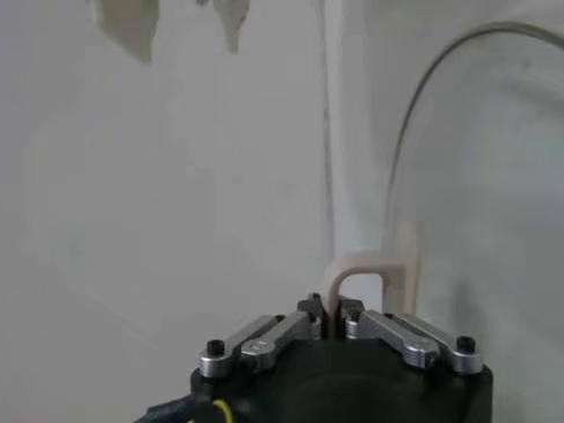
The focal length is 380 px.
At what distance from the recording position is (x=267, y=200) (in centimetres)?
58.7

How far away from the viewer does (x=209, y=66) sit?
543 mm

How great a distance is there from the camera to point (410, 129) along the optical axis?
10.88 inches

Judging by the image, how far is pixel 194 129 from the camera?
559 millimetres

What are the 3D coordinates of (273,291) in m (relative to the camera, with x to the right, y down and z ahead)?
(-0.012, 0.130, 0.617)

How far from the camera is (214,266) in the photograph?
603mm

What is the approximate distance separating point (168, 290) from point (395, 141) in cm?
44.3

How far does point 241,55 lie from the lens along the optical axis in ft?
1.78

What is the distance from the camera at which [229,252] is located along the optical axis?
0.60 m

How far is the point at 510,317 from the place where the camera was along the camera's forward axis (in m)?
0.18

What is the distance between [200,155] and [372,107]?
0.29 meters

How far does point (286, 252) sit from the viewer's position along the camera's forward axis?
0.60 m

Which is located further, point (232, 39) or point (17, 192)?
point (17, 192)

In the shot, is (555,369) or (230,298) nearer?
(555,369)

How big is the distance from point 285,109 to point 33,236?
0.41 metres

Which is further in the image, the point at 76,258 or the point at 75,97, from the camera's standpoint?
the point at 76,258

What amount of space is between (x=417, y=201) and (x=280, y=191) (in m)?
0.33

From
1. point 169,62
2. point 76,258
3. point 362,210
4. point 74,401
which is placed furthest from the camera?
point 74,401

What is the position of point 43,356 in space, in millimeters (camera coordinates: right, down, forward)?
(-375, 229, 616)

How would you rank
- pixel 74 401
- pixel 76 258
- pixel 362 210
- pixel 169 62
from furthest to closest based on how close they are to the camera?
1. pixel 74 401
2. pixel 76 258
3. pixel 169 62
4. pixel 362 210

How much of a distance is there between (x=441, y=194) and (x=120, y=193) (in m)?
0.48

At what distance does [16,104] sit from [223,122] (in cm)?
27.7

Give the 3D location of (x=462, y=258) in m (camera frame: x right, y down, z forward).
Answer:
(0.109, 0.028, 0.219)
